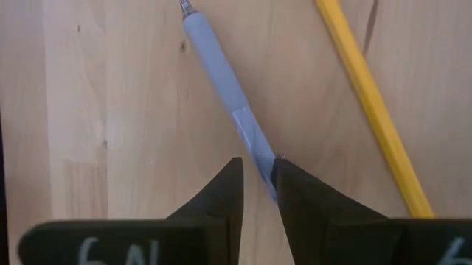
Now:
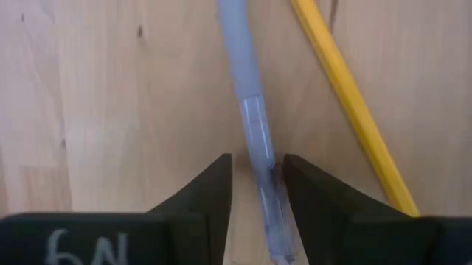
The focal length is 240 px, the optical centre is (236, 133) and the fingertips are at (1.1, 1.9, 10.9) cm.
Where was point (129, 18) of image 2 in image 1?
[173, 34]
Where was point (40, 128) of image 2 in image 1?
[86, 127]
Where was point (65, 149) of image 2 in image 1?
[106, 147]
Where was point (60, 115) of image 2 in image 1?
[105, 117]
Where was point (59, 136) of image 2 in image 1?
[101, 135]
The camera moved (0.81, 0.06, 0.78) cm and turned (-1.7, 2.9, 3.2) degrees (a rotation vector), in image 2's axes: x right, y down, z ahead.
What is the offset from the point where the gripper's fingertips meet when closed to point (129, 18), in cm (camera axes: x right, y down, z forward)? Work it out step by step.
In image 1: (173, 34)
Lens distortion: small
Without the rotation = (173, 34) rotated by (1.7, -2.9, -3.2) degrees = (153, 28)
Disparity in x = 153 - 129 = 24 px
Pixels from centre = 153 - 236 = -83 px
Depth = (focal length × move right - pixels from centre × move ahead) / disparity = (240 × 0.81 - (-83) × 0.78) / 24 = (194.4 - (-64.74)) / 24 = 259.14 / 24 = 10.8 cm
Right of the camera = (x - centre x) × depth / focal length = (129 - 236) × 10.8 / 240 = -4.8 cm
Down from the camera = (y - centre y) × depth / focal length = (18 - 133) × 10.8 / 240 = -5.2 cm
From the fingertips = (right, down, depth) - fingertips = (-4.8, -5.2, 10.8) - (1.1, 1.9, 10.9) = (-5.9, -7.1, -0.1) cm
Between the fingers? no
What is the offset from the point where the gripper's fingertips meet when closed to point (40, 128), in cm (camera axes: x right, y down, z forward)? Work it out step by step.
In image 1: (86, 127)
Lens distortion: small
Without the rotation = (86, 127) rotated by (1.7, -2.9, -3.2) degrees = (68, 129)
Disparity in x = 68 - 40 = 28 px
Pixels from centre = 68 - 236 = -168 px
Depth = (focal length × move right - pixels from centre × move ahead) / disparity = (240 × 0.81 - (-168) × 0.78) / 28 = (194.4 - (-131.04)) / 28 = 325.44 / 28 = 11.6 cm
Right of the camera = (x - centre x) × depth / focal length = (40 - 236) × 11.6 / 240 = -9.5 cm
Down from the camera = (y - centre y) × depth / focal length = (128 - 133) × 11.6 / 240 = -0.2 cm
From the fingertips = (right, down, depth) - fingertips = (-9.5, -0.2, 11.6) - (1.1, 1.9, 10.9) = (-10.6, -2.1, 0.7) cm
Between the fingers? no
